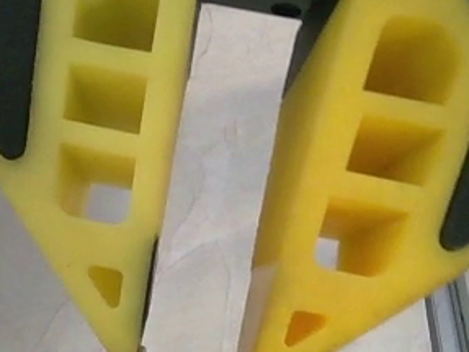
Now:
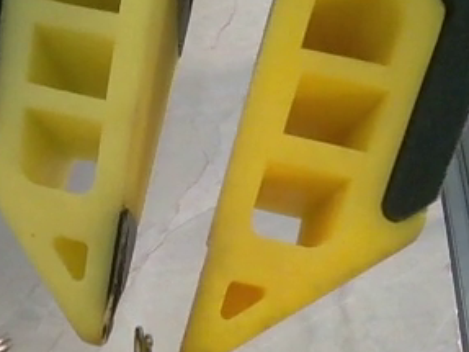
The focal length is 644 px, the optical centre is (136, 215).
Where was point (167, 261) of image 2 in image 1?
[163, 300]
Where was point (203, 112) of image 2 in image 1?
[187, 146]
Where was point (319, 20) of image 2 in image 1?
moved
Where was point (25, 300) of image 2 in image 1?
[35, 348]
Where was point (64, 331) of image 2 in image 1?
out of view
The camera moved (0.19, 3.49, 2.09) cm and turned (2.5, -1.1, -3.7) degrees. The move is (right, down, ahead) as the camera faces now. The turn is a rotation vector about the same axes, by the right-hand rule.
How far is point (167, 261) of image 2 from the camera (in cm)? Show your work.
In image 1: (163, 300)
Lens distortion: small
Corrected for the turn = (163, 300) rotated by (-2.5, 1.1, 3.7) degrees = (169, 331)
Parallax in y = 331 − 261 = 70 px
Pixels from centre = 331 − 215 = 116 px
Depth = (focal length × move down − pixels from centre × move ahead) / parallax = (644 × 3.49 − 116 × 2.09) / 70 = (2247.56 − 242.44) / 70 = 2005.12 / 70 = 28.6 cm
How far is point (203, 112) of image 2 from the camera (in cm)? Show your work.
In image 1: (187, 146)
Lens distortion: small
Corrected for the turn = (187, 146) rotated by (-2.5, 1.1, 3.7) degrees = (203, 178)
Parallax in y = 178 − 112 = 66 px
Pixels from centre = 178 − 215 = -37 px
Depth = (focal length × move down − pixels from centre × move ahead) / parallax = (644 × 3.49 − (-37) × 2.09) / 66 = (2247.56 − (-77.33)) / 66 = 2324.89 / 66 = 35.2 cm
